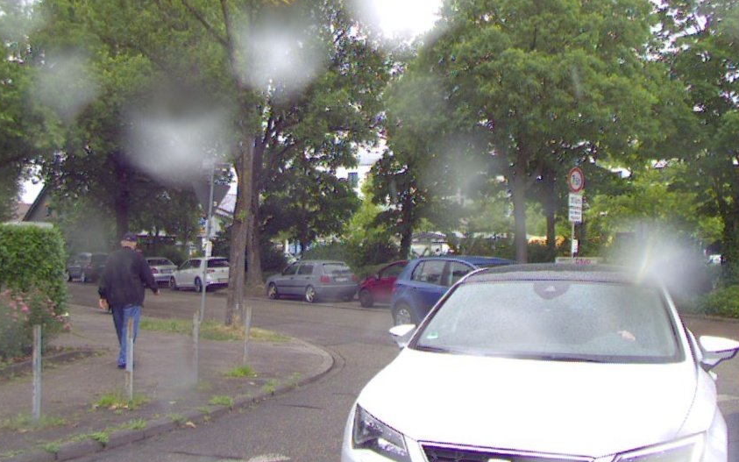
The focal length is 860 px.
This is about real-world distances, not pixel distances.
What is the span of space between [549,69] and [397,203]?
18.1 meters

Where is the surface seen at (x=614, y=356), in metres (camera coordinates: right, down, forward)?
(1.23, 0.62, 4.63)

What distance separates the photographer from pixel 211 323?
50.1 feet

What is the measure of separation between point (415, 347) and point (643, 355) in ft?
3.97

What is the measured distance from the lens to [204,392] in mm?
8720

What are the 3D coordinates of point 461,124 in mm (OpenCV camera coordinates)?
(2025, -2348, 20340)

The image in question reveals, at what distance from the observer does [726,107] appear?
21999mm

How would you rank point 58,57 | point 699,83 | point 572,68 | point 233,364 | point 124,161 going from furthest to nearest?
point 124,161, point 58,57, point 699,83, point 572,68, point 233,364

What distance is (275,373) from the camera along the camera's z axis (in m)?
10.3

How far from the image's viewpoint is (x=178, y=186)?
4832cm

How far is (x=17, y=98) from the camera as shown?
28.0m

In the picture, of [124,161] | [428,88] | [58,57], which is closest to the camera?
[428,88]

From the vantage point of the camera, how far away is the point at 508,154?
2473 centimetres

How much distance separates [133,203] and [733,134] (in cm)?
3351

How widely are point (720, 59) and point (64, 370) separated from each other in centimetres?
1920

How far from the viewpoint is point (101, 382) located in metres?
8.36

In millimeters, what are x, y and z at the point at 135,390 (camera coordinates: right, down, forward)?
(-2305, 1508, 8223)

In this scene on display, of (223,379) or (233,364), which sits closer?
(223,379)

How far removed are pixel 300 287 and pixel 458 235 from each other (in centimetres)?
660

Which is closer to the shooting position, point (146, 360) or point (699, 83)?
point (146, 360)

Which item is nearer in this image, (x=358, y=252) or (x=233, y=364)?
(x=233, y=364)

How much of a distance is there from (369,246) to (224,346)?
25018mm

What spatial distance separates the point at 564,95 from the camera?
19.0 m
